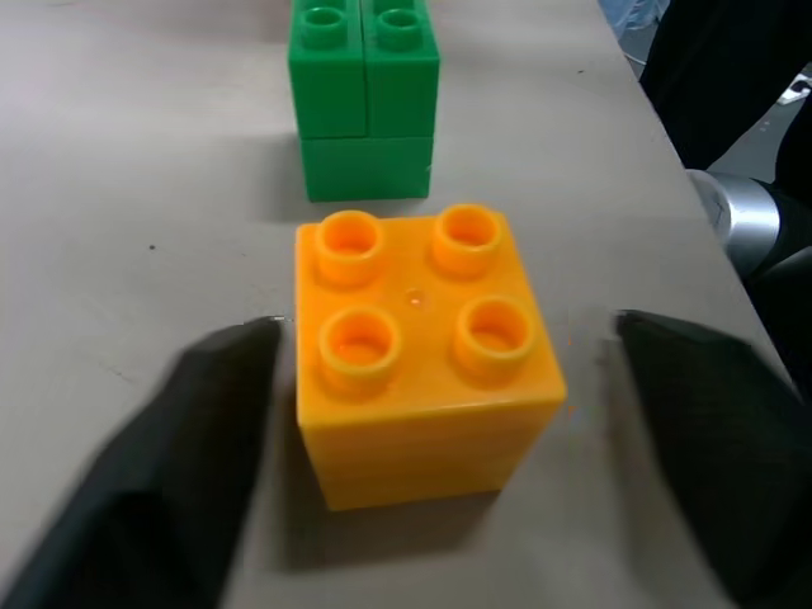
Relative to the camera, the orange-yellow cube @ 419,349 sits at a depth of 67 millimetres.
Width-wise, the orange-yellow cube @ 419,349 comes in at 34 millimetres.
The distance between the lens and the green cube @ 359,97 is 104 millimetres.
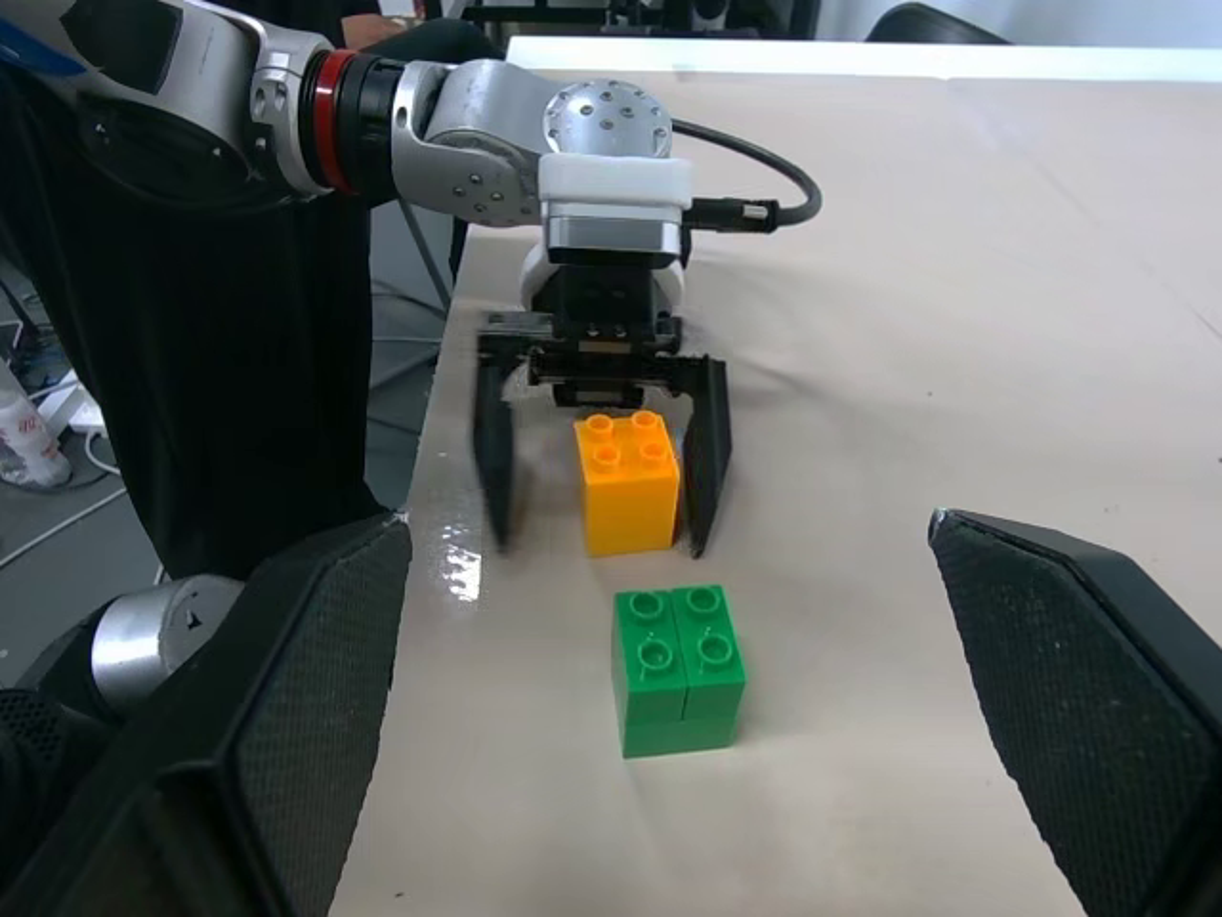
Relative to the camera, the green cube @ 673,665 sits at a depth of 192 millimetres.
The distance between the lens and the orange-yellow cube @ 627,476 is 241 millimetres.
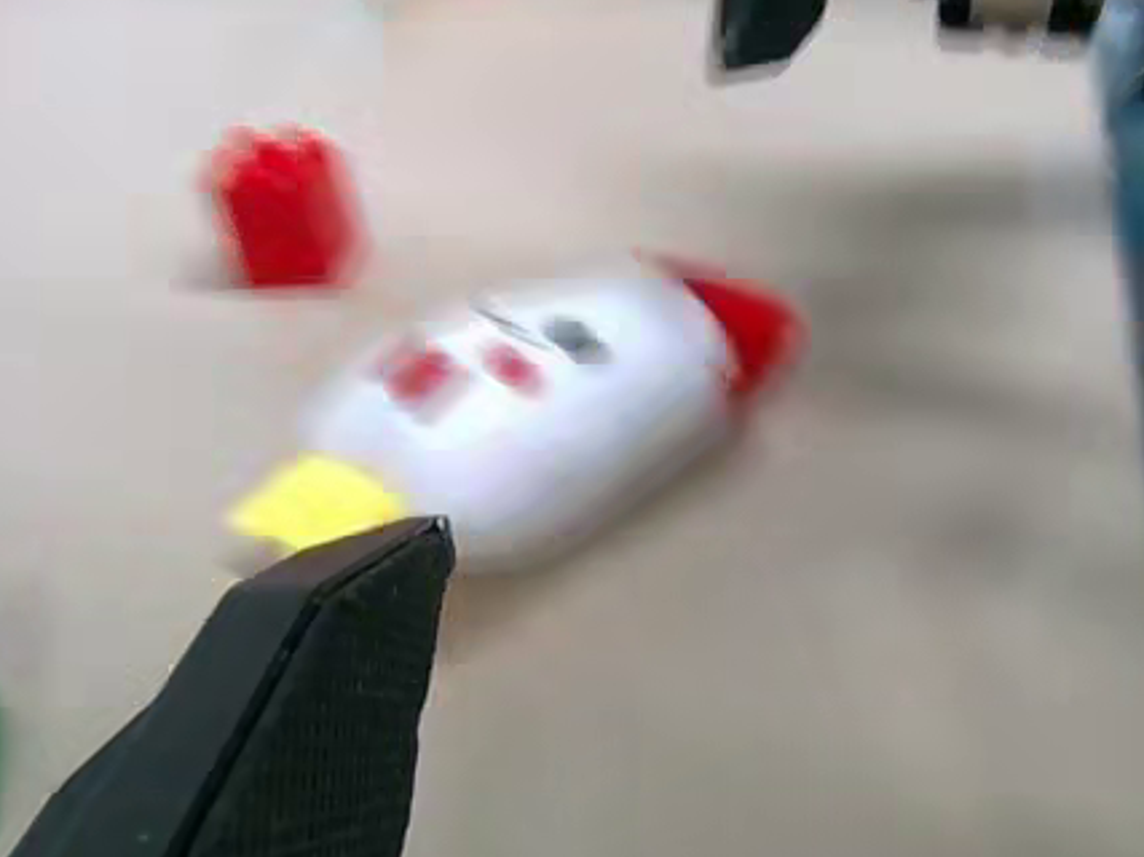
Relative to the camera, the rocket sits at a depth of 212 millimetres.
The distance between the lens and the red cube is 307 millimetres.
